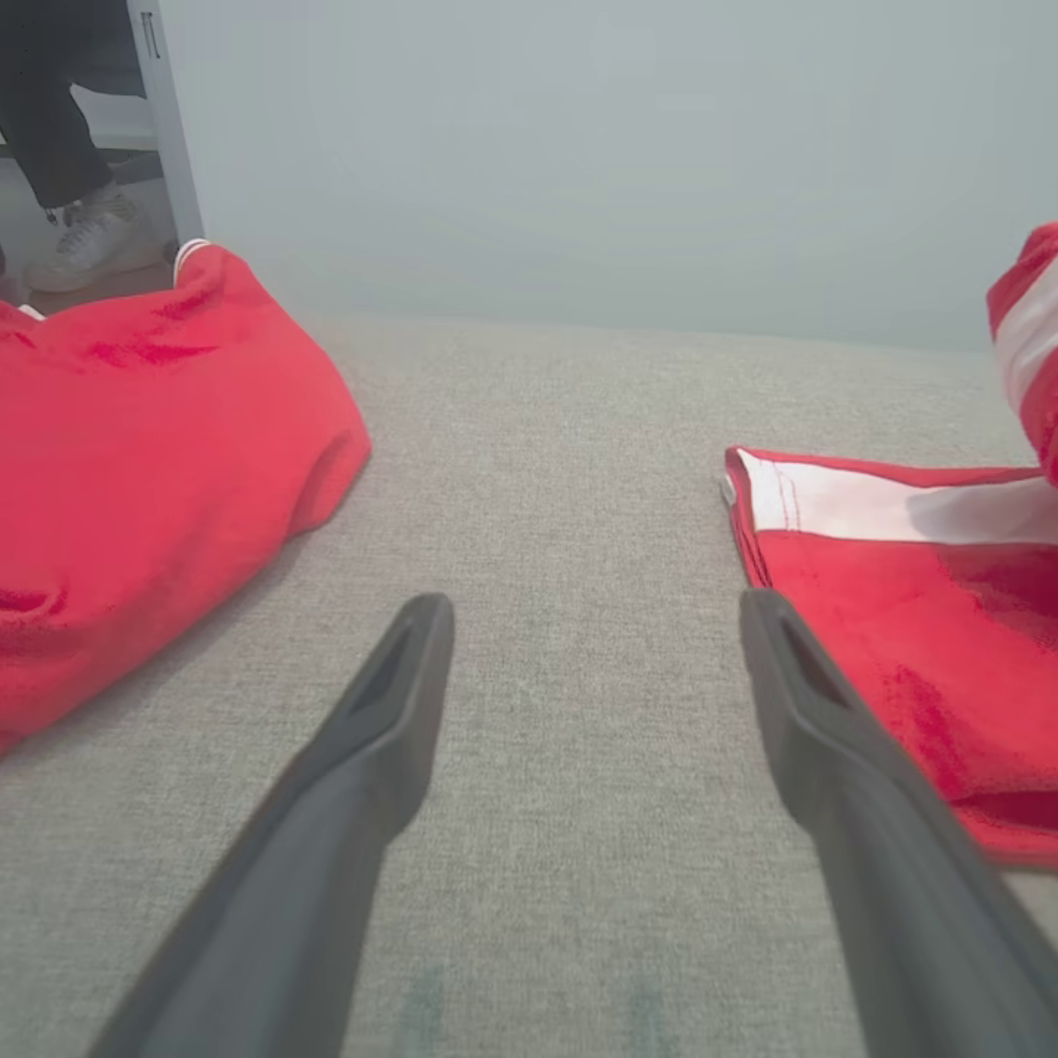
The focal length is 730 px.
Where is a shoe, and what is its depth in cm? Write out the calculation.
Position in the image: (109, 244)
Edge pixels: (73, 204), (99, 281)
Apparent size = √((99 - 73)² + (281 - 204)²) = 81 px
Actual size ≈ 15.2 cm
Depth = focal length × actual size / apparent size = 730 × 15.2 / 81 = 137.0 cm
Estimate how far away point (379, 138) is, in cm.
67.0
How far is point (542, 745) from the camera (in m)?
0.200
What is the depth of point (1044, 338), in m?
0.204
